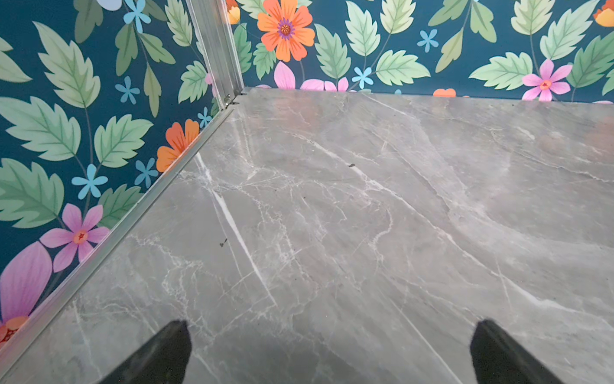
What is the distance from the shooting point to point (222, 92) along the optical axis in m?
0.481

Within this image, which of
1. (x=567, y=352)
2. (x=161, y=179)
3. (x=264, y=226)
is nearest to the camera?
(x=567, y=352)

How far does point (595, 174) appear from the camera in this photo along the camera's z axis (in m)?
0.254

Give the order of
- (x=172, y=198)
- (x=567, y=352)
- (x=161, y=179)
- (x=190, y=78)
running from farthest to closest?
(x=190, y=78) → (x=161, y=179) → (x=172, y=198) → (x=567, y=352)

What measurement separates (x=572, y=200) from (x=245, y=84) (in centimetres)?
45.7

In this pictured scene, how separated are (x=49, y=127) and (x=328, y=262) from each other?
27.7 centimetres

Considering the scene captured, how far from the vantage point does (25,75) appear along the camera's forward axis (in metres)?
0.260

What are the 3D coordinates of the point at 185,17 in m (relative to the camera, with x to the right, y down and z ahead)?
(-0.169, -0.231, 0.410)

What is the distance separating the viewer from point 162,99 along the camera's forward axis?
1.292 feet

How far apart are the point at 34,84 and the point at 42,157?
0.059m

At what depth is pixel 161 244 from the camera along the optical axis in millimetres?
259

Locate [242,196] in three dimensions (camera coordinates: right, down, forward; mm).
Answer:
(-62, 3, 289)

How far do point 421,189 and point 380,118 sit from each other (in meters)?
0.132

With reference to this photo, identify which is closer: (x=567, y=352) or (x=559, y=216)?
(x=567, y=352)

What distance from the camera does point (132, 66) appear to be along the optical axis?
0.349 meters

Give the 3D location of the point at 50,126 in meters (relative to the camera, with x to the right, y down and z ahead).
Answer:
(-0.231, -0.057, 0.282)

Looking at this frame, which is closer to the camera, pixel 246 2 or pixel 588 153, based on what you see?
pixel 588 153

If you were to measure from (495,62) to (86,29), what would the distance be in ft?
1.588

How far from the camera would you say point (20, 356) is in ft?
0.686

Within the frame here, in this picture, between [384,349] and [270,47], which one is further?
[270,47]

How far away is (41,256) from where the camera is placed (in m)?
0.289

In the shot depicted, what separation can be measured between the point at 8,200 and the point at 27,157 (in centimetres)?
3.5

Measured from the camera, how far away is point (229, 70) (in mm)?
466
